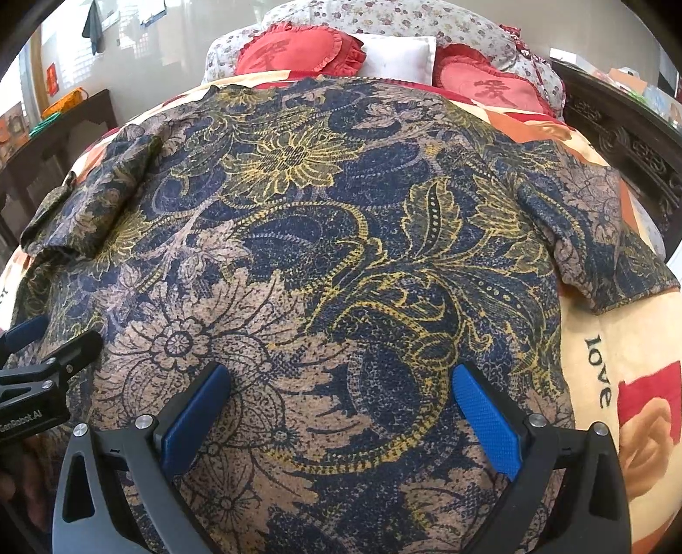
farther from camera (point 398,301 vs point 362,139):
point 362,139
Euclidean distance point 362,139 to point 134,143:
0.237 metres
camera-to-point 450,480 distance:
0.071 metres
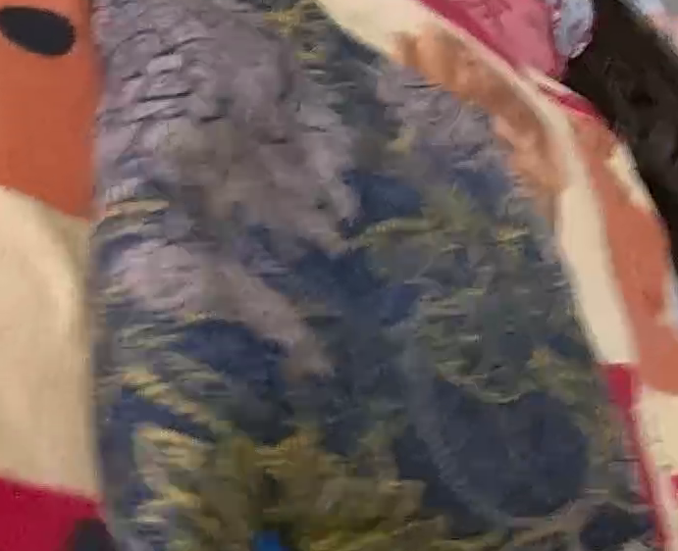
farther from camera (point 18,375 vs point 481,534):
point 481,534
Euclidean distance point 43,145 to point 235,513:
0.119 metres
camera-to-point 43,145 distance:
0.157 metres
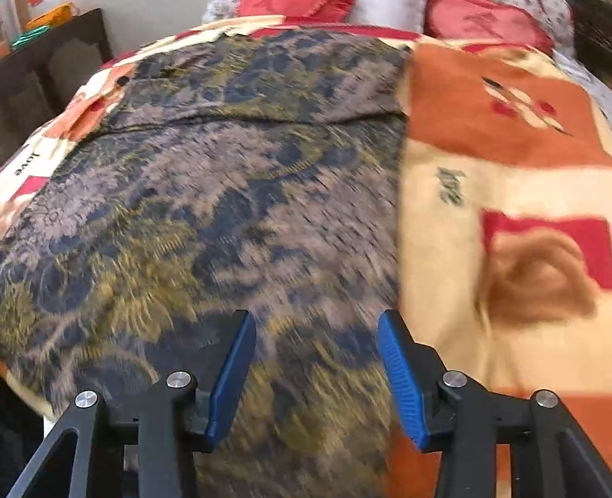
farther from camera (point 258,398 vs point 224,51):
point 224,51
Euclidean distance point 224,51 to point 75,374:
0.482 metres
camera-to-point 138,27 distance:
1.308 metres
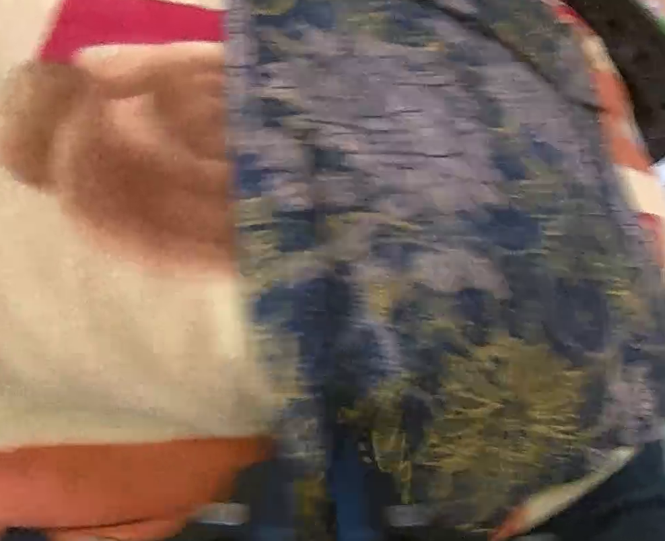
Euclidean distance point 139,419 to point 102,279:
0.036 metres
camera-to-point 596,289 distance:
0.215 metres
